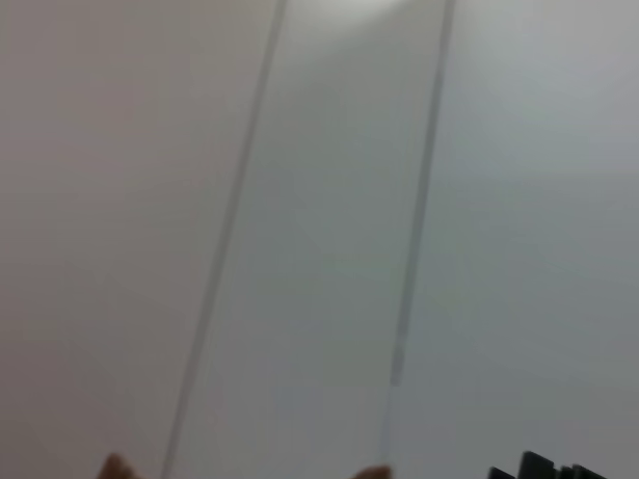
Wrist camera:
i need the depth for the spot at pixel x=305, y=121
About 72.0 cm from the camera.

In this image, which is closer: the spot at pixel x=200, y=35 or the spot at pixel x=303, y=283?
The closer one is the spot at pixel x=200, y=35.

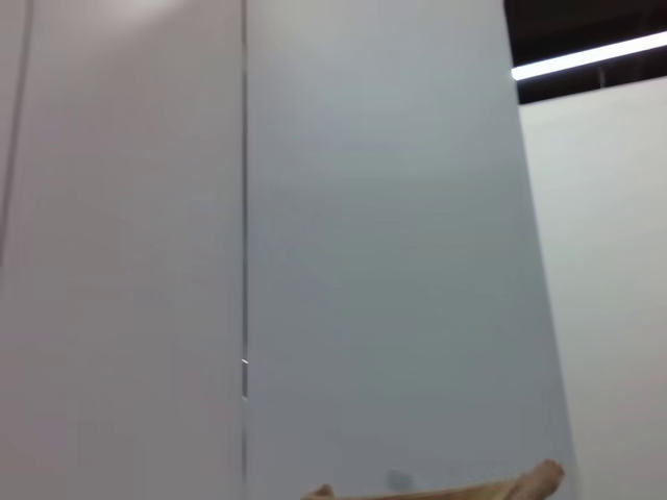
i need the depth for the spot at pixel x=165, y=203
About 71.1 cm from the camera.

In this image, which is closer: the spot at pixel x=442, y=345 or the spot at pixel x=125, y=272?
The closer one is the spot at pixel x=125, y=272.

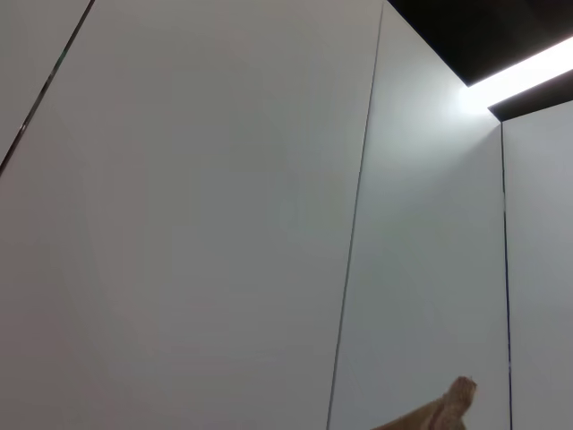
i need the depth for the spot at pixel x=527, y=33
About 214.4 cm from the camera.

